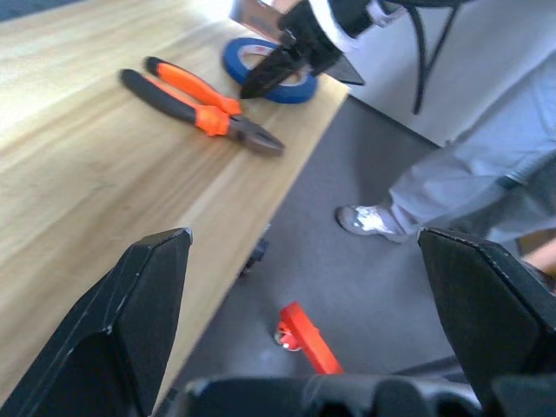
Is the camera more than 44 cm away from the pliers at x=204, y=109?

no

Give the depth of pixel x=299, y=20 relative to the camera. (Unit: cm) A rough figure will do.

It's 29 cm away.

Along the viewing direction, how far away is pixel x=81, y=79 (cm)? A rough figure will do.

It's 29 cm away.

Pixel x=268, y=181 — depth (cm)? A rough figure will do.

It's 29 cm away.

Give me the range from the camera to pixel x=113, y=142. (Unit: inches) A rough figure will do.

About 10 in.

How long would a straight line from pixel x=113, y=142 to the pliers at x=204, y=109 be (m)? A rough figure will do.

0.08 m

